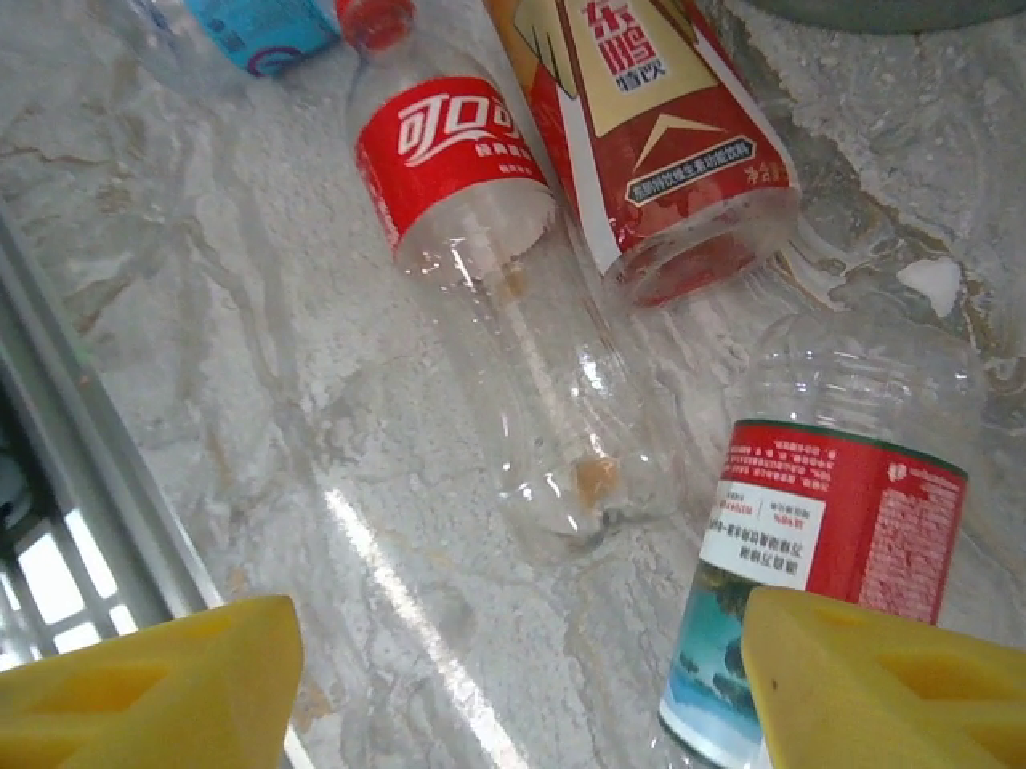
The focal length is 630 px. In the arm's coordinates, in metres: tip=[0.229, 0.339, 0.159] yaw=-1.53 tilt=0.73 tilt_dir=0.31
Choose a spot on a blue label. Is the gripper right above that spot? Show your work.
Blue label: at (265, 36)
Spot straight below the gripper: (611, 576)
Error right in the image ≈ -0.131 m
Error up in the image ≈ 0.225 m
Image right, in the arm's axes = (cos(yaw), sin(yaw)) = (cos(-1.53), sin(-1.53)) = (0.041, -0.999)
Image up, in the arm's axes = (-sin(yaw), cos(yaw)) = (0.999, 0.041)
Move = error right * image right + error up * image up = -0.131 * (0.041, -0.999) + 0.225 * (0.999, 0.041) = (0.219, 0.140) m
Goal = tip + move = (0.229, 0.339) + (0.219, 0.140) = (0.448, 0.479) m
Length of the move = sqrt(0.219^2 + 0.140^2) = 0.260 m
Lined up (within 0.02 m)? 0.260 >= 0.02, so no
